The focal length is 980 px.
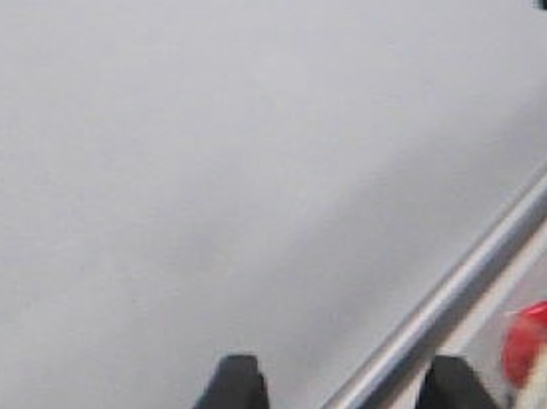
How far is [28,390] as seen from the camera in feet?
1.21

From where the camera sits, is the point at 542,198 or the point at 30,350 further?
the point at 542,198

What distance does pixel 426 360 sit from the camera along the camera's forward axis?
2.000 ft

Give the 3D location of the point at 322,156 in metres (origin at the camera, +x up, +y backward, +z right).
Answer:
(0.024, -0.492, 0.025)

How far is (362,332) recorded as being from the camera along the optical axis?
0.55 meters

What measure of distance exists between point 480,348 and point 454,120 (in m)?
0.16

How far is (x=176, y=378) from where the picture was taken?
434 mm

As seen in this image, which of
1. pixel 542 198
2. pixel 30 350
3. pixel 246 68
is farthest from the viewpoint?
pixel 542 198

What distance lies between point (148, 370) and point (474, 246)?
28.8 cm

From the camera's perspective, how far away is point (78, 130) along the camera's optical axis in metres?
0.36

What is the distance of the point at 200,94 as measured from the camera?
1.353 feet

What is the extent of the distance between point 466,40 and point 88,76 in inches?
11.53

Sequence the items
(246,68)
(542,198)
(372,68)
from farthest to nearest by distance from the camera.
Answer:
(542,198) > (372,68) > (246,68)

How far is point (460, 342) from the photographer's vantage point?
24.89 inches

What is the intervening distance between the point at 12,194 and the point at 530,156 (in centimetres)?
42.6

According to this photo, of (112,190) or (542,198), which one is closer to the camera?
(112,190)

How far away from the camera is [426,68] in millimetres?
553

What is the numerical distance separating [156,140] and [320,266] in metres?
0.14

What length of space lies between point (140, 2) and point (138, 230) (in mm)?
91

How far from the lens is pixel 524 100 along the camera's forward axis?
2.160 feet

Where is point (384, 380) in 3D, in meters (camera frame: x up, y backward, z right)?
(-0.101, -0.573, 0.064)

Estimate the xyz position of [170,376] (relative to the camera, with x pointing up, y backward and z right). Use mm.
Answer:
(-73, -430, -43)
